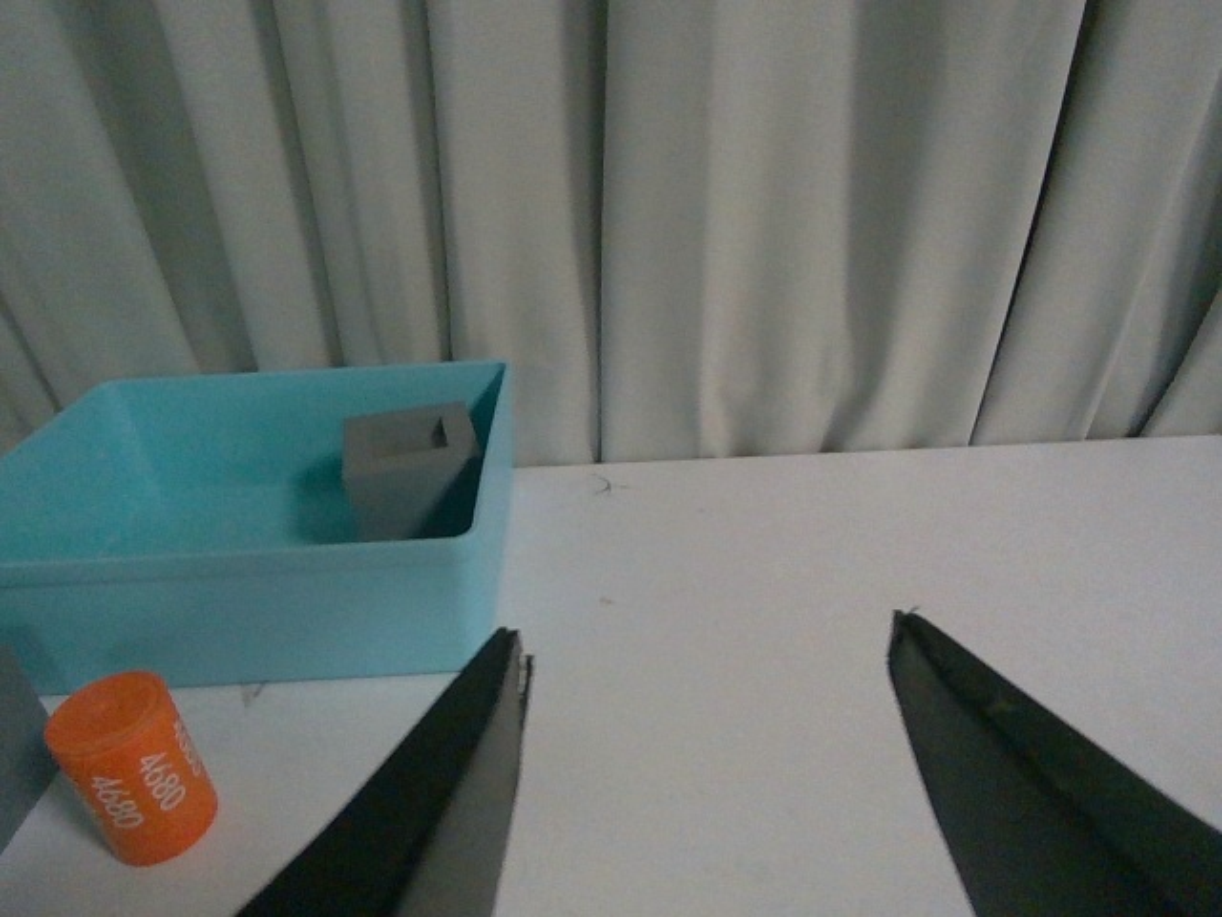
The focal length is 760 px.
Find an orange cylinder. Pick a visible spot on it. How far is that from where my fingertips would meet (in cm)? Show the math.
Where the fingertips would meet: pixel (671, 638), depth ≈ 10.0 cm
Orange cylinder: pixel (117, 736), depth ≈ 31.8 cm
Ahead = object depth − fingertip depth = 31.8 − 10.0 = 21.8 cm
Right of the fingertips ≈ -21.7 cm
Down from the fingertips ≈ 9.1 cm
Distance = √(ahead² + right² + down²) = √(21.8² + (-21.7)² + 9.1²) = 32.1 cm
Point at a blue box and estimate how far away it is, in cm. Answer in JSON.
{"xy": [222, 511], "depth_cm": 60.8}
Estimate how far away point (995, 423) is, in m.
0.654
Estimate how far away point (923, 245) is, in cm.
54.8
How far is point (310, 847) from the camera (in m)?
0.064
